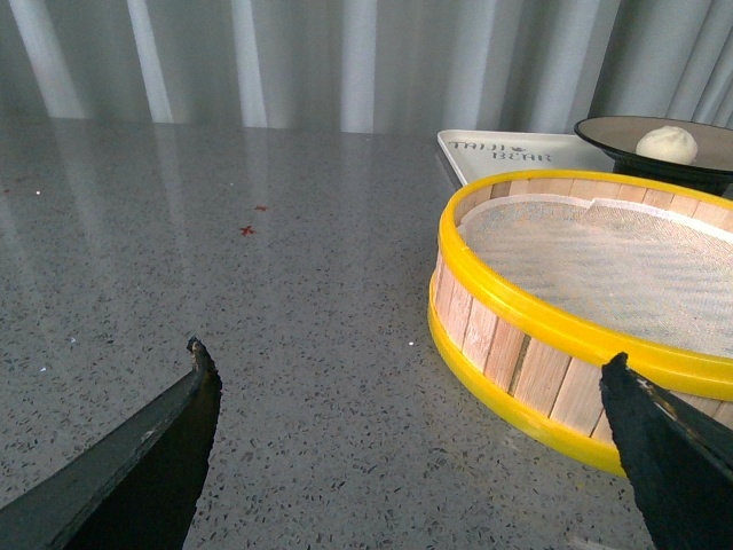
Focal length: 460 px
Distance, the surface at [512, 23] to the surface at [668, 45]? (Unit: m) No need to be exact. Use a full sentence. Taking depth into account, the surface at [512, 23] and the surface at [668, 45] are 0.21 metres apart.
Estimate the distance from the camera to the surface at [52, 246]. (Unit: m) No need to be exact. Use a full sentence. Measured from the camera, the surface at [52, 246] is 0.35 metres away.
Depth-wise, the surface at [258, 383] or the surface at [561, 405]: which comes first? Use a full sentence. In the comparison between the surface at [258, 383] and the surface at [561, 405], the closer to the camera is the surface at [561, 405].
